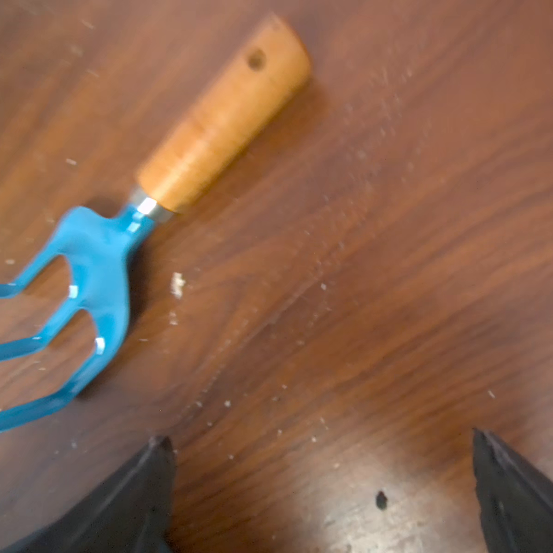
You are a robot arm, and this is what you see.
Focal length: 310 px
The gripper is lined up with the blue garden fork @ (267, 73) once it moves 2.0 cm to the left and 10.0 cm up.
